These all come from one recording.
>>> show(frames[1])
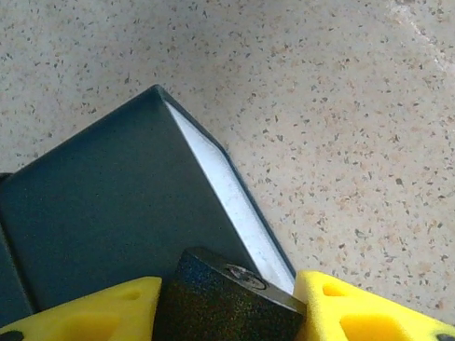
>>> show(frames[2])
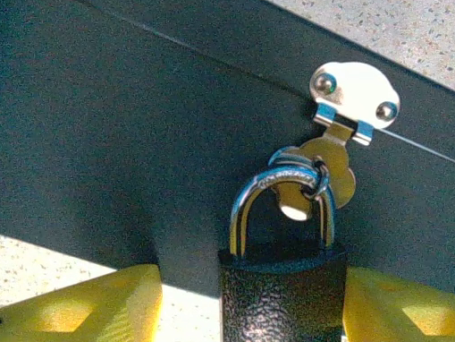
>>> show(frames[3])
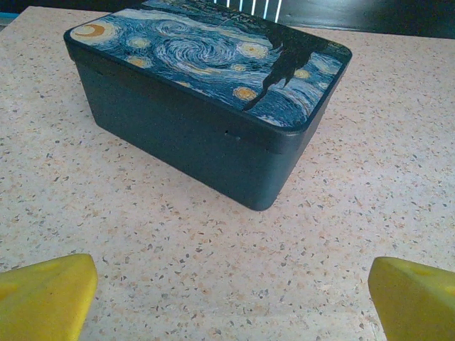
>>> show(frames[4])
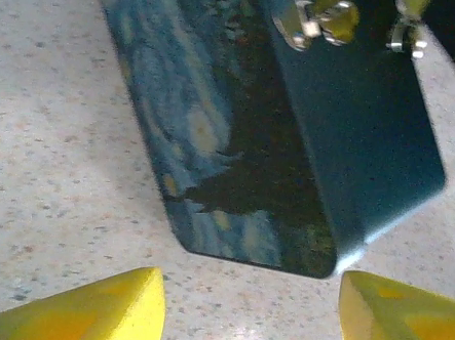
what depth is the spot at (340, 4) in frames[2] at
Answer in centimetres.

18.9 cm

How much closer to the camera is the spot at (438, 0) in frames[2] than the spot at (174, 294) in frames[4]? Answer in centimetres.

4.5 cm

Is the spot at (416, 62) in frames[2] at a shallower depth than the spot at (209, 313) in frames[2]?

Yes

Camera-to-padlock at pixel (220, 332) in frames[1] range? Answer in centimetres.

7.6 cm

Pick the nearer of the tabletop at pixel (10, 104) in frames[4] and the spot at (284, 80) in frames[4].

The spot at (284, 80) in frames[4]

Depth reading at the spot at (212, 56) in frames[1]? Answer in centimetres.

23.4 cm

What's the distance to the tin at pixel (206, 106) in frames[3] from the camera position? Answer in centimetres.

15.2 cm

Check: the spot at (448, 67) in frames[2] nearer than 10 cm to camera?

No

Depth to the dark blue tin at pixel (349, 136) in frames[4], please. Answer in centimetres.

13.3 cm

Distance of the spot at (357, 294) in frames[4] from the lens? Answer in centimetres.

7.9 cm

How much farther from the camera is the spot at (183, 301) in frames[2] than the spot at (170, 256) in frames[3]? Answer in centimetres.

7.7 cm

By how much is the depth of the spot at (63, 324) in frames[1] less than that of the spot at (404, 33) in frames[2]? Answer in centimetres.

12.7 cm

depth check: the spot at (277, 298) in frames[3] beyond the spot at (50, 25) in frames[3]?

No

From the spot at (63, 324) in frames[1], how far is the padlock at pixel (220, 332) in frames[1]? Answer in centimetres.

3.1 cm

